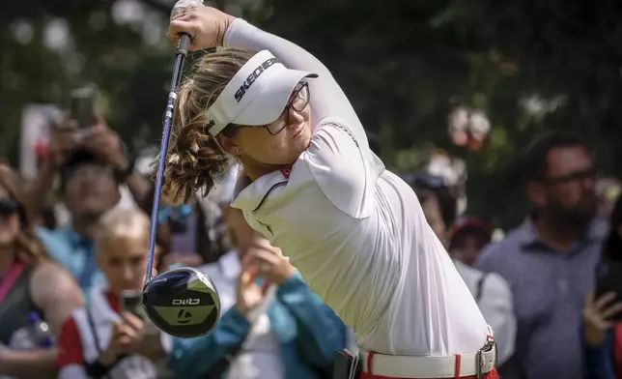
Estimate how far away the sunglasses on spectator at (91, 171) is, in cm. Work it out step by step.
Edges: (67, 176), (114, 176)
Actual size ≈ 25.8 cm
Apparent size = 114 - 67 = 47 px
Focal length ≈ 2640 px
Depth = focal length × actual size / apparent size = 2640 × 25.8 / 47 = 1449.2 cm
